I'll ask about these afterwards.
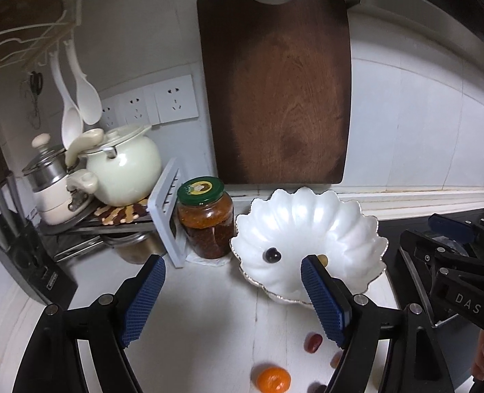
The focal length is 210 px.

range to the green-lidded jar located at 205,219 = 0.345 meters.
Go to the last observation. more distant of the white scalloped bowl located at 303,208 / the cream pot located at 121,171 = The white scalloped bowl.
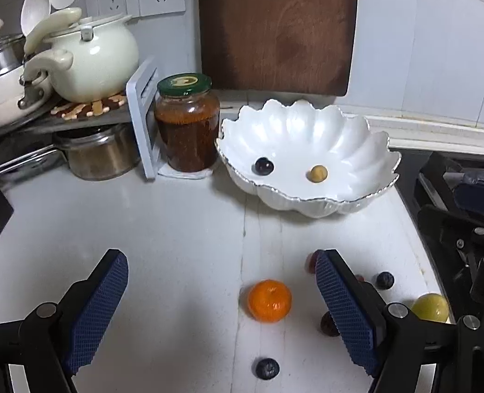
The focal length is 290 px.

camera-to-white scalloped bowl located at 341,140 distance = 0.501 meters.
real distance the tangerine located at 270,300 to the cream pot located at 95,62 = 0.385 meters.
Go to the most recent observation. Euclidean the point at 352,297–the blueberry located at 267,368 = 0.192 meters.
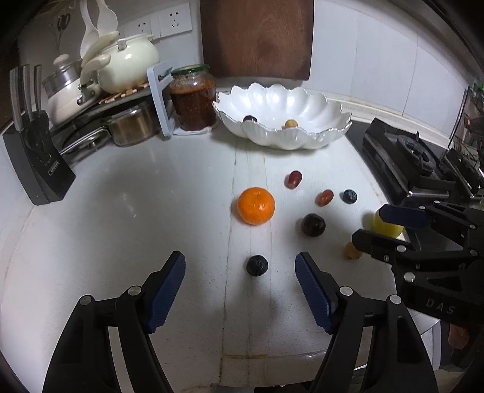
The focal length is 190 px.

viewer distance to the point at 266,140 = 0.281 meters.
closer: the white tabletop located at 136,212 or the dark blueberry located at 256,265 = The dark blueberry.
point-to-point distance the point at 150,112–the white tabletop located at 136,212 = 0.246 meters.
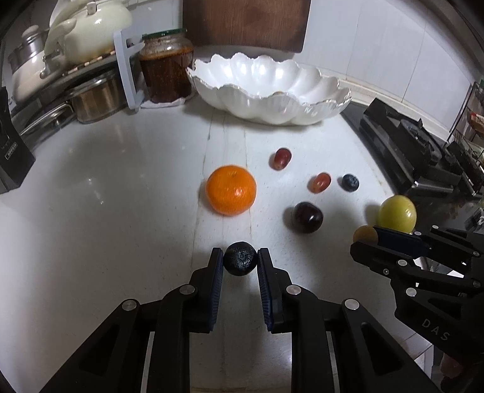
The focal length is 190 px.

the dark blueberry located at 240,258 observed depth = 0.111 meters.
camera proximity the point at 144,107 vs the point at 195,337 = The point at 195,337.
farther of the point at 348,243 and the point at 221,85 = The point at 221,85.
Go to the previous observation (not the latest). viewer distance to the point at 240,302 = 0.167 meters.
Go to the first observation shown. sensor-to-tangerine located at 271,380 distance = 0.184 meters.
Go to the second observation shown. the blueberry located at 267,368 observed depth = 0.229 meters.
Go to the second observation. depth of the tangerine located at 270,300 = 0.264 meters.
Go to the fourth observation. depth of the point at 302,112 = 0.222 meters.
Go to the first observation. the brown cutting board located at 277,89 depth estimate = 0.335 meters.
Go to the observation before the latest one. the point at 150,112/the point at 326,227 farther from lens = The point at 150,112.
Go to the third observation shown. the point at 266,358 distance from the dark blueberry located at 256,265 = 0.097 meters.
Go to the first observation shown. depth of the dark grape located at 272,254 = 0.369 meters.
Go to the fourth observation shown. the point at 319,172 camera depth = 0.223 meters.
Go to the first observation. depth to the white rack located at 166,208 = 0.345 meters.
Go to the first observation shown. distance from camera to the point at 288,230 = 0.441 meters.
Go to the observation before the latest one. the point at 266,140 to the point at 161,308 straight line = 0.270 meters.
